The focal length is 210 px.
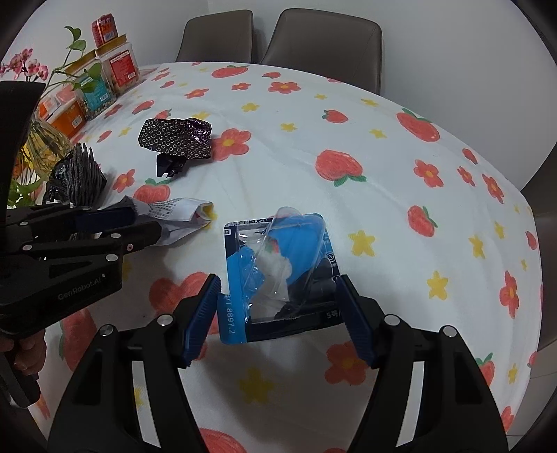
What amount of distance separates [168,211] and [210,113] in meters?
0.18

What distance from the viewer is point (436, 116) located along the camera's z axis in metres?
0.58

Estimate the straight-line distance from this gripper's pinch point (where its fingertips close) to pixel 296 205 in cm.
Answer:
7.3

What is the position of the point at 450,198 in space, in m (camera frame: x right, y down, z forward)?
(0.194, -0.029, 0.183)

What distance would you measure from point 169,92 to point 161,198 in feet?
0.95

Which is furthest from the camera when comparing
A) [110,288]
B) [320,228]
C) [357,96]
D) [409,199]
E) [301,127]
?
[357,96]

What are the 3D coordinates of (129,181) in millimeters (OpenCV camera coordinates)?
(-174, -50, 203)

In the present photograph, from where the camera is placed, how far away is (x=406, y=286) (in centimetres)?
14.0

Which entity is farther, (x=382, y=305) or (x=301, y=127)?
(x=301, y=127)

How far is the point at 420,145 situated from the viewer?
22.7 cm

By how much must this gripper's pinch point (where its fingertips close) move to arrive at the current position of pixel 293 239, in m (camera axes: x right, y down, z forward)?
(0.008, -0.027, 0.004)

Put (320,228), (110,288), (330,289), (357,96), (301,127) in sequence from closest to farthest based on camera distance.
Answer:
(110,288) < (330,289) < (320,228) < (301,127) < (357,96)

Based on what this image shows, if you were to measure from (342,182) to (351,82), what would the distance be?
2.076 feet

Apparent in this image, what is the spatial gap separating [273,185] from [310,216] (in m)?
0.06

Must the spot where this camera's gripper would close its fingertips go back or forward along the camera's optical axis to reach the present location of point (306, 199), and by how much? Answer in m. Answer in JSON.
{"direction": "forward", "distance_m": 0.052}

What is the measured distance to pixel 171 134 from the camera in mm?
184

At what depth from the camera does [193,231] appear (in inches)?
6.58

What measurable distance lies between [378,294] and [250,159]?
0.559 feet

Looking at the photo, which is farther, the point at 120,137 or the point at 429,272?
the point at 120,137

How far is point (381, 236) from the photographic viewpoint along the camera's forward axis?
0.532ft

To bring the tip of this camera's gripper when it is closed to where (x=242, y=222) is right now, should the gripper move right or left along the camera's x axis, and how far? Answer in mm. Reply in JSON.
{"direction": "left", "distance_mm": 25}

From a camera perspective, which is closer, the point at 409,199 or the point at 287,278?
the point at 287,278

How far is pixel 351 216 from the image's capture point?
0.17 meters

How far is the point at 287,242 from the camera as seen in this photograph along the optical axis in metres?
0.13

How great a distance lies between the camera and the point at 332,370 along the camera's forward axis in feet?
0.37

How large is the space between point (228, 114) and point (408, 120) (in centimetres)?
26.9

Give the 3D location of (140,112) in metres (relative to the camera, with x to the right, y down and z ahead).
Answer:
(-0.255, -0.205, 0.294)
